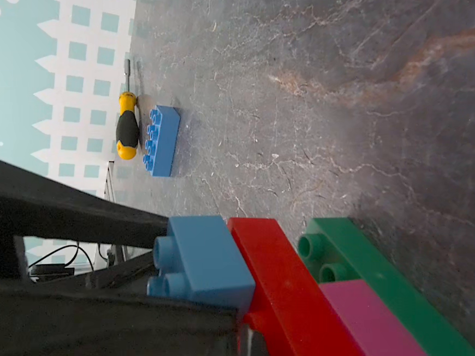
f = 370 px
### Point to a long blue brick, then give the depth in centimeters. Don't guess: give 'unknown' if it isn't shown.
x=161, y=140, 37.8cm

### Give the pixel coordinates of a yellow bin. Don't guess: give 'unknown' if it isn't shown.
unknown

### Locate a yellow screwdriver with one point. Don't guess: give 'unknown' if it isn't shown.
x=126, y=126

### What's the grasp width for the small blue brick @ x=203, y=262 in centimeters? Don't guess: give 'unknown' if it isn't shown.
Approximately 3.0cm

